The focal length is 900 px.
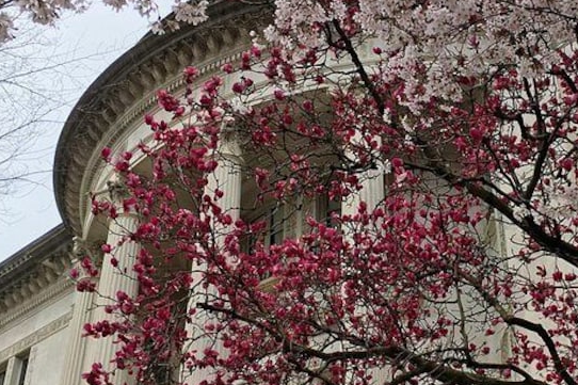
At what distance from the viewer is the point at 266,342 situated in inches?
422

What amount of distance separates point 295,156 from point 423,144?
169cm

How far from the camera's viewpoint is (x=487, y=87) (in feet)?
30.7

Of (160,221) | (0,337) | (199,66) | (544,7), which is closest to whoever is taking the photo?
(544,7)

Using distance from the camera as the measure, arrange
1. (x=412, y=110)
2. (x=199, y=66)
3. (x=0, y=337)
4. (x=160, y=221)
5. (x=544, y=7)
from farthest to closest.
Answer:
1. (x=0, y=337)
2. (x=199, y=66)
3. (x=160, y=221)
4. (x=412, y=110)
5. (x=544, y=7)

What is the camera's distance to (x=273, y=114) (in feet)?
33.9

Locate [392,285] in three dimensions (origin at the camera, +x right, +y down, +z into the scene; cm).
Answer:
(113, 100, 975)

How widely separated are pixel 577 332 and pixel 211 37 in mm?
11456

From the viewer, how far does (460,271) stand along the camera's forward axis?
29.8 ft

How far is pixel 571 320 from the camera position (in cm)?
1180

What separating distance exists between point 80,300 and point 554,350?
1851 centimetres

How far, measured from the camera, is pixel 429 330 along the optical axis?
437 inches

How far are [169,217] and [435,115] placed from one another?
147 inches

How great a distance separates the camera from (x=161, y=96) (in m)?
10.8

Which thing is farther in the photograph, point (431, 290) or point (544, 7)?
point (431, 290)

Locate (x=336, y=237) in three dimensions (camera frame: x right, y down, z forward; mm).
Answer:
(619, 582, 11735)

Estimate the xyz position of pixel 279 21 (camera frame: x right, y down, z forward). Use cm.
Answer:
(-8, -160, 837)

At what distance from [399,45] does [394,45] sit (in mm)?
75

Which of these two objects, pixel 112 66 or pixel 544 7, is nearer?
pixel 544 7

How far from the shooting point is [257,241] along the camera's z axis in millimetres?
12116

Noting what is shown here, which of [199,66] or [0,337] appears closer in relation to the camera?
[199,66]

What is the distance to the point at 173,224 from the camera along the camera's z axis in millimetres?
11327

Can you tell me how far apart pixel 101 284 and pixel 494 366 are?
46.8 feet
